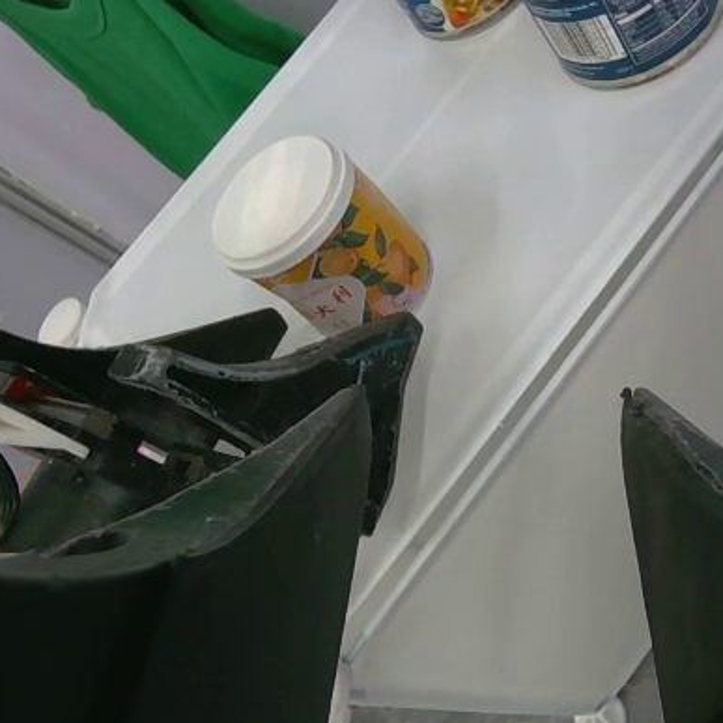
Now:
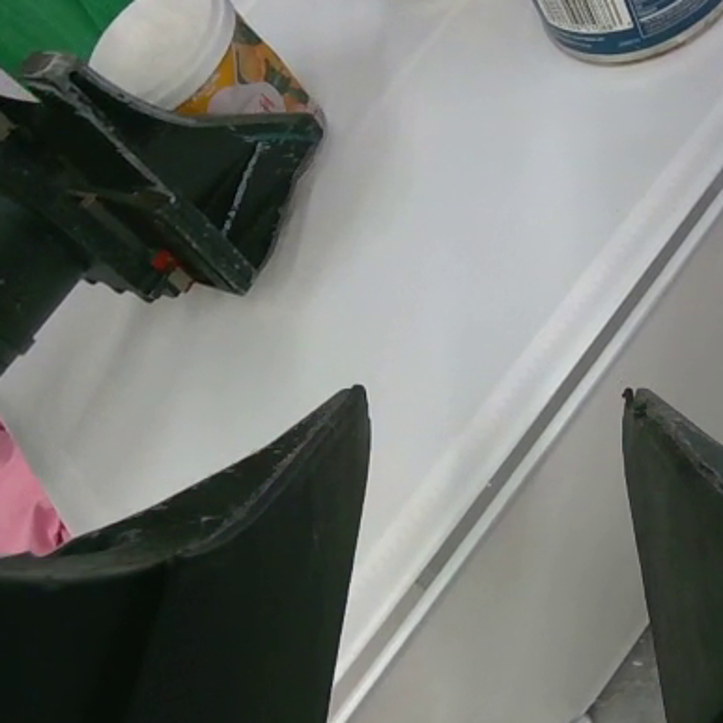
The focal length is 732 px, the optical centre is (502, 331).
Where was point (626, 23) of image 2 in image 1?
[620, 53]
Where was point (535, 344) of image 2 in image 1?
[542, 315]
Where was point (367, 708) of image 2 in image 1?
[399, 613]
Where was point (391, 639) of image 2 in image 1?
[420, 554]
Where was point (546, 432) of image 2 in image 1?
[550, 385]
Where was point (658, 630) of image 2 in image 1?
on the gripper
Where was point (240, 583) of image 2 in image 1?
on the gripper
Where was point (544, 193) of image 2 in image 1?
[554, 195]
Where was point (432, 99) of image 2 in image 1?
[466, 124]
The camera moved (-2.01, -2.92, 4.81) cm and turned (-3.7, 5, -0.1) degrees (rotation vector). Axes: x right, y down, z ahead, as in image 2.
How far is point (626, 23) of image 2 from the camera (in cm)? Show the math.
Same point in image 1: (620, 53)
Lens distortion: small
With the camera's turn undone = (620, 53) rotated by (3.7, -5, 0.1) degrees = (558, 1)
Parallax in x = 558 - 626 = -68 px
Pixels from centre = 558 - 502 = 56 px
Depth = (focal length * move right - pixels from centre * move ahead) / parallax = (732 * (-2.01) - 56 * 4.81) / (-68) = (-1471.32 - 269.36) / (-68) = -1740.68 / (-68) = 25.6 cm
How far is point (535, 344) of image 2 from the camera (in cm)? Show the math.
Same point in image 1: (542, 315)
Lens distortion: small
With the camera's turn undone = (542, 315) rotated by (3.7, -5, 0.1) degrees = (478, 268)
Parallax in y = 268 - 344 = -76 px
Pixels from centre = 268 - 331 = -63 px
Depth = (focal length * move down - pixels from centre * move ahead) / parallax = (732 * (-2.92) - (-63) * 4.81) / (-76) = (-2137.44 - (-303.03)) / (-76) = -1834.41 / (-76) = 24.1 cm
